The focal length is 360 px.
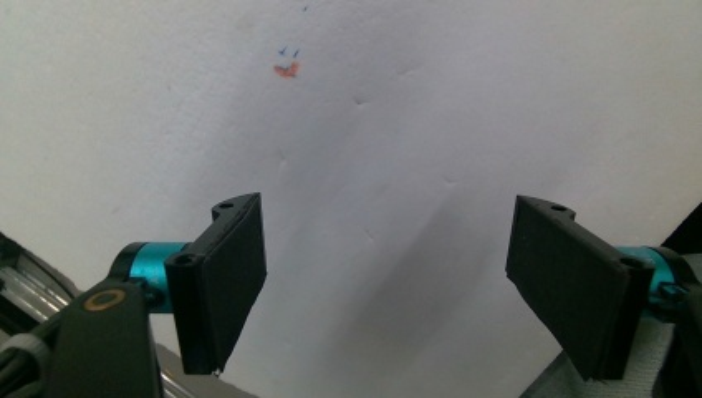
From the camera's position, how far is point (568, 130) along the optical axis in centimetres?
12.0

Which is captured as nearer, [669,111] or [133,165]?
[669,111]

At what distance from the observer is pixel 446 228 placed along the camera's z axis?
5.23 inches

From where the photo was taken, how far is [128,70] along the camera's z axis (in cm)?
14.1

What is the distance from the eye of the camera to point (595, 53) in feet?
0.379

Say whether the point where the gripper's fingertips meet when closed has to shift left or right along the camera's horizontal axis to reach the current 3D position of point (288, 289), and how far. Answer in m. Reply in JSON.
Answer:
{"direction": "left", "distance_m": 0.035}

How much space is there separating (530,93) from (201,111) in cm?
12.0

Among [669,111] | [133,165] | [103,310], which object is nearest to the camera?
[103,310]

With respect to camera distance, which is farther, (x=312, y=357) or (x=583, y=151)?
(x=312, y=357)

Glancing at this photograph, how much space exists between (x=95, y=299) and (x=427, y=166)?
0.339 feet

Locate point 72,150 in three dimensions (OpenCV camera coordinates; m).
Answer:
(-0.118, -0.021, 0.151)

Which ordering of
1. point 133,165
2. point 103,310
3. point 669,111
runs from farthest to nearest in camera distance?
point 133,165 > point 669,111 > point 103,310

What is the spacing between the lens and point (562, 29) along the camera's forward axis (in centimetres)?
11.6

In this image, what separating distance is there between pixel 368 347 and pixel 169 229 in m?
0.096

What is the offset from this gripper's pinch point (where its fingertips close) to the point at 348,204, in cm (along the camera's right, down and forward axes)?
(-1.1, -0.5, 2.3)

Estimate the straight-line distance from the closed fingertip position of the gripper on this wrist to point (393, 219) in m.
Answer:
0.023

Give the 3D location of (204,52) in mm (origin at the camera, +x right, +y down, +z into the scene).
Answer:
(-55, -55, 135)

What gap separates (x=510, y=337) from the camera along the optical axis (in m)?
0.136

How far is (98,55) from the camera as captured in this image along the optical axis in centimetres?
14.2

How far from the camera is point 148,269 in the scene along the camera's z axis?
7.7 centimetres

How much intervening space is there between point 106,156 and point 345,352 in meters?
0.128

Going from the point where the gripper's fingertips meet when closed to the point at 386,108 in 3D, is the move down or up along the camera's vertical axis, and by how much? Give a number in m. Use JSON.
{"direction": "up", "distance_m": 0.040}

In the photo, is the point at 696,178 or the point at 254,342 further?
the point at 254,342

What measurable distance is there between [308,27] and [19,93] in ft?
0.418

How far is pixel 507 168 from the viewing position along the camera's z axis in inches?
4.94

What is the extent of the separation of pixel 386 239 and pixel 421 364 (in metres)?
0.053

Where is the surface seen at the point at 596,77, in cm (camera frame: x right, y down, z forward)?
(8.0, -4.0, 11.7)
